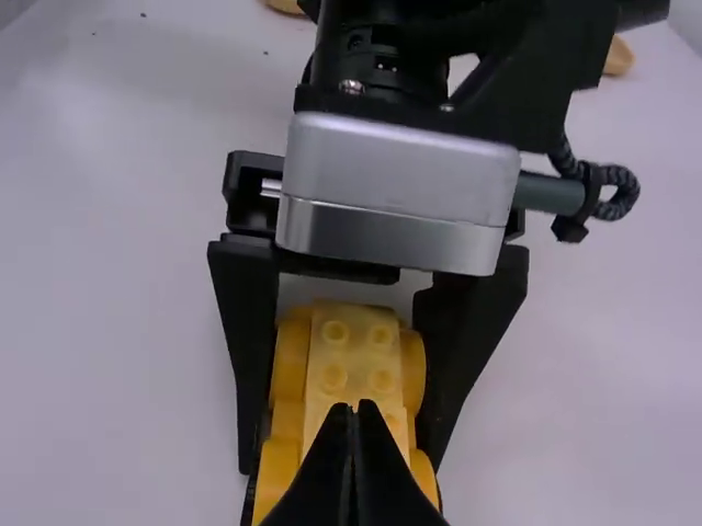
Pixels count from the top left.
Query: Next: pixel (572, 357) or pixel (642, 18), which is closer to the camera?
Result: Pixel (642, 18).
Query: Next: pixel (568, 341) or pixel (660, 54), which is closer to the camera?
Result: Pixel (568, 341).
Query: Next: pixel (669, 339) or pixel (85, 306), which is closer to the camera?
Result: Pixel (85, 306).
Query: What's the depth to pixel (212, 205), in centimetres?
Result: 23.2 cm.
Query: Can you measure pixel (642, 18) to pixel (85, 306), in centimetres?
Result: 23.3 cm.
Query: Measure pixel (660, 54) to pixel (212, 205), straight line. (in centimetres)
Result: 55.4 cm.
